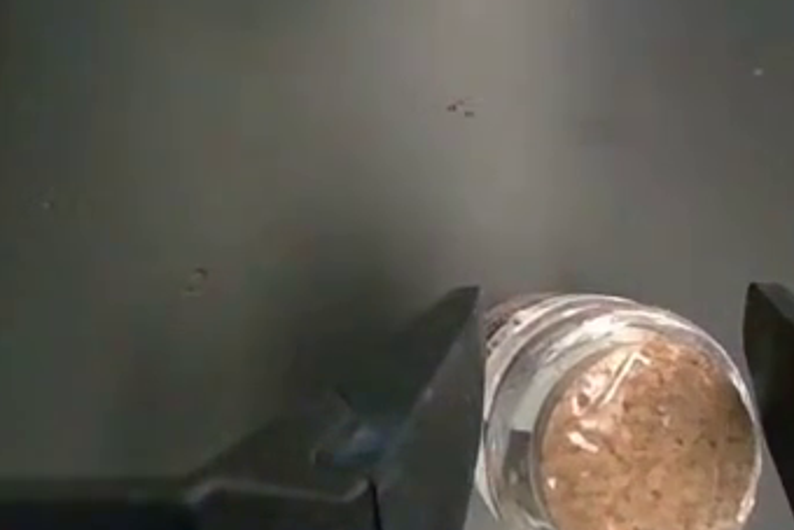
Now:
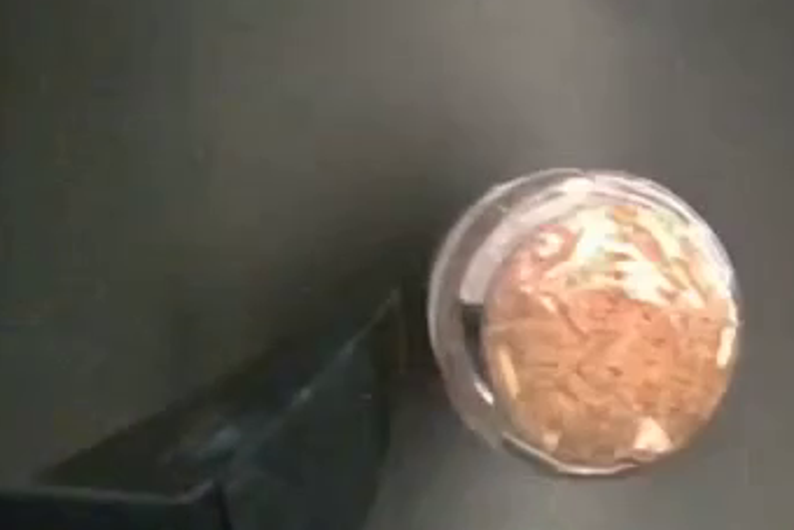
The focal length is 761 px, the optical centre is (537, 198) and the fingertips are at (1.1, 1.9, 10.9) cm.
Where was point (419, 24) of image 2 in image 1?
[400, 149]
